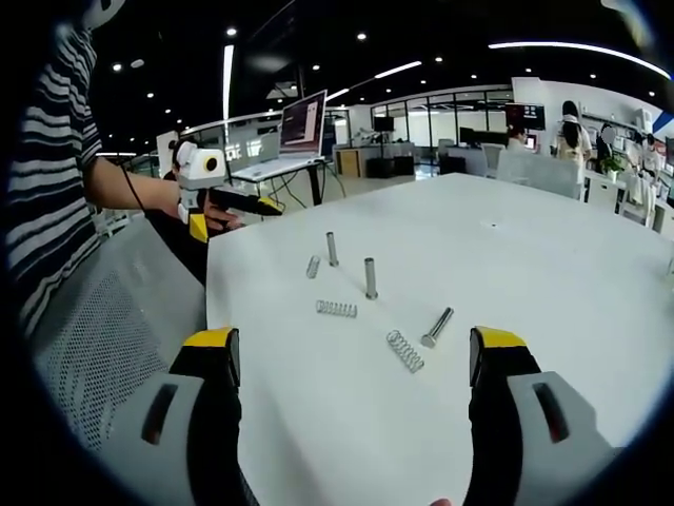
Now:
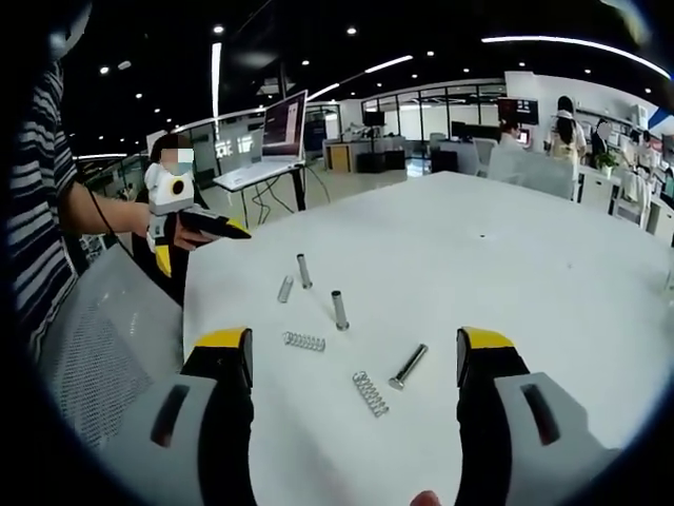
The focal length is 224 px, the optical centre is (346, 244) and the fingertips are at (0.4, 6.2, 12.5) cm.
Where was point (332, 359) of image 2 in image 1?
[363, 324]
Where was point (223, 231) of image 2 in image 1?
[254, 208]
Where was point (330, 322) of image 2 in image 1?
[359, 292]
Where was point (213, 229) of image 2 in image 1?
[243, 206]
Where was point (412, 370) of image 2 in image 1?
[442, 328]
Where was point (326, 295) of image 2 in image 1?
[355, 269]
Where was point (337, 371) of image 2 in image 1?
[369, 334]
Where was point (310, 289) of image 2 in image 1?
[337, 267]
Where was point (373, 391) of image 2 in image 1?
[407, 348]
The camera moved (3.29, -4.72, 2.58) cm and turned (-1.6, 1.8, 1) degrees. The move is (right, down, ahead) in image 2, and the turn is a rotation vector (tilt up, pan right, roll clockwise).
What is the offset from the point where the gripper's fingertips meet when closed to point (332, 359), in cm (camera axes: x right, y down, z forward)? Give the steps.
In image 1: (363, 324)
Lens distortion: too large to triangulate
Estimated depth ≈ 23.7 cm
Right of the camera ≈ -1.7 cm
Down from the camera ≈ 13.5 cm
From the fingertips = (right, down, depth) - fingertips = (-1.7, 13.5, 23.7) - (0.4, 6.2, 12.5) = (-2.1, 7.3, 11.2) cm
Would closing now pinch that exact spot? no
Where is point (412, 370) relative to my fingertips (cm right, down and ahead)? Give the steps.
In image 1: (442, 328)
Lens distortion: too large to triangulate
Estimated depth ≈ 21.0 cm
Right of the camera ≈ 7.2 cm
Down from the camera ≈ 13.9 cm
From the fingertips = (right, down, depth) - fingertips = (7.2, 13.9, 21.0) - (0.4, 6.2, 12.5) = (6.8, 7.7, 8.5) cm
Would closing now pinch that exact spot? no
